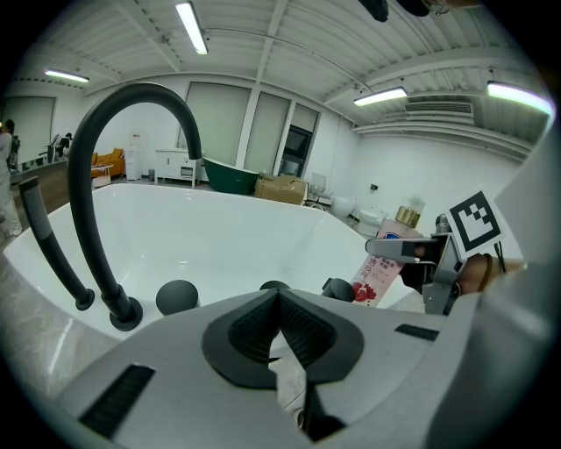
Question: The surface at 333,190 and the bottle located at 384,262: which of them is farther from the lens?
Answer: the surface at 333,190

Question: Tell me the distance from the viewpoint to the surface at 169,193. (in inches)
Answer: around 23.3 inches

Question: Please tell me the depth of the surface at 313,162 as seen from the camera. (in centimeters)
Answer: around 343.0 centimeters

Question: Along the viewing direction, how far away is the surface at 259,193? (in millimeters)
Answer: around 2169 millimeters

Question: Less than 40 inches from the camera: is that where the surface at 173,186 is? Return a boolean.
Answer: false

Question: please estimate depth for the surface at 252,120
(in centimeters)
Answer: around 269.2 centimeters

